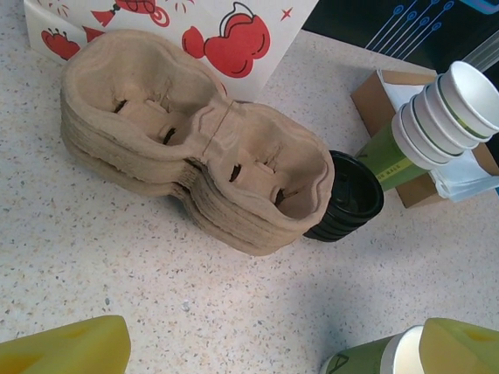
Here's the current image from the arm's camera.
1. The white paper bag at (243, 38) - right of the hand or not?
No
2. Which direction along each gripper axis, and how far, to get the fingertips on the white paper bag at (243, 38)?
Left by 0.026 m; up by 0.071 m; forward by 0.227 m
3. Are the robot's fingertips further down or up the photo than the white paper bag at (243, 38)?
Down
